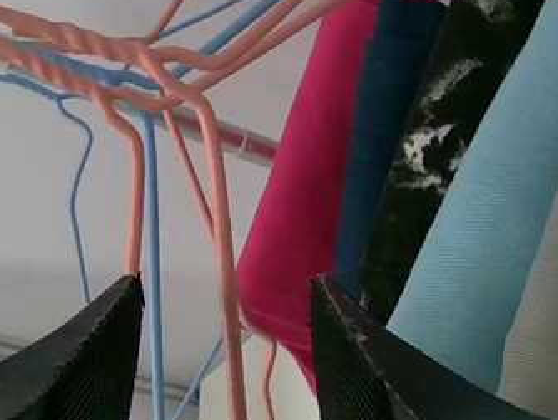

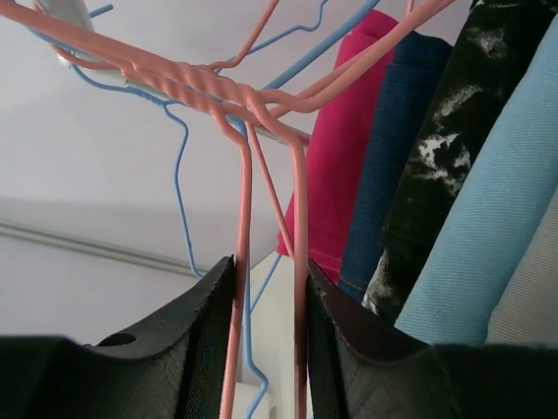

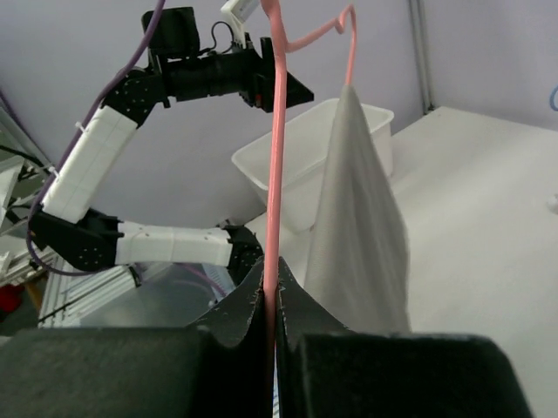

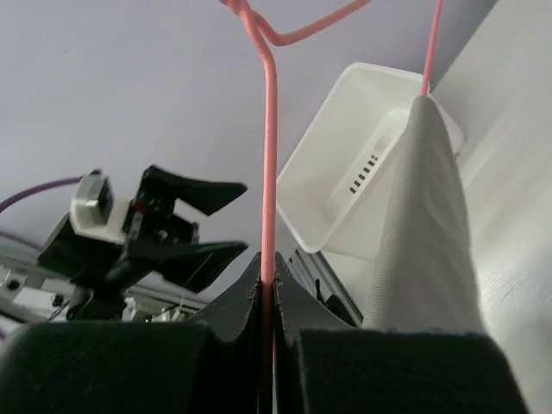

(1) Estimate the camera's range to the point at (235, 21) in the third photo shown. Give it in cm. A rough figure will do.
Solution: 46
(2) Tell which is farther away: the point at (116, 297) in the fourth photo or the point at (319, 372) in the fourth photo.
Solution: point at (116, 297) in the fourth photo
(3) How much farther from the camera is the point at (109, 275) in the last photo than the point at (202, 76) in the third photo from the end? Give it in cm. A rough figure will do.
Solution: 28
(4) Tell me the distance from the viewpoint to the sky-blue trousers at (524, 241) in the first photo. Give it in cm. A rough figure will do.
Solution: 21
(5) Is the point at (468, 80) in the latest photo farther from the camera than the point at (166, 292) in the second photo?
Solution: no
